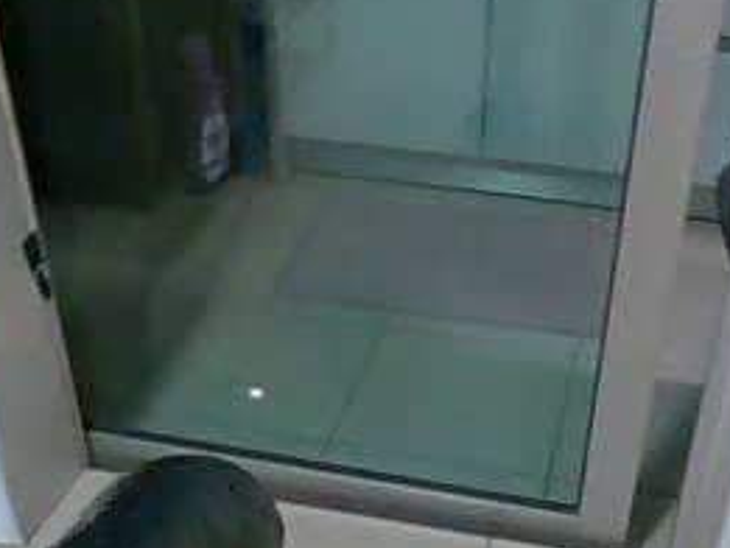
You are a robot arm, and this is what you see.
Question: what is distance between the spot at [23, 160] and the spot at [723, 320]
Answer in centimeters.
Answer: 67.3 cm

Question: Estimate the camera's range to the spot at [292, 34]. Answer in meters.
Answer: 1.070 m

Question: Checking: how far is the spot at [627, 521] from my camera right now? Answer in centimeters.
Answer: 113.6 cm

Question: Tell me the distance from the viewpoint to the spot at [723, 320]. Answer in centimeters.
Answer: 97.2 cm

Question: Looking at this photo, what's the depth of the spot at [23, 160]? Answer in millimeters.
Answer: 1133 mm

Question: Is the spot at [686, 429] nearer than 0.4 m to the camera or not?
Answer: no

